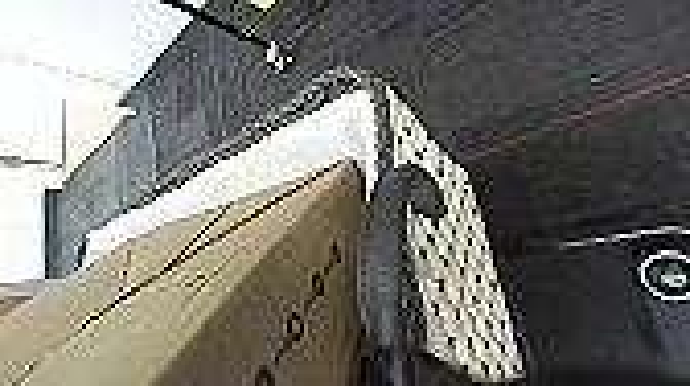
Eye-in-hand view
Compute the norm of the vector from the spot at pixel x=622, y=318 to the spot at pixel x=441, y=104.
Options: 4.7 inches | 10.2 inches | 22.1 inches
22.1 inches
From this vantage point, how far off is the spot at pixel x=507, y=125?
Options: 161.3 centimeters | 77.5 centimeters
77.5 centimeters
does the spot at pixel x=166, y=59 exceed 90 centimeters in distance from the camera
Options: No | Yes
Yes
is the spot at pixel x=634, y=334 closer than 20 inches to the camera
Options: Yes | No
No
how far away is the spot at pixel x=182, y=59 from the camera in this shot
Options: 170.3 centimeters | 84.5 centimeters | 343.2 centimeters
170.3 centimeters
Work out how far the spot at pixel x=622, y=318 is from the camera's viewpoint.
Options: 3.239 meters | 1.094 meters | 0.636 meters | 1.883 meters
0.636 meters
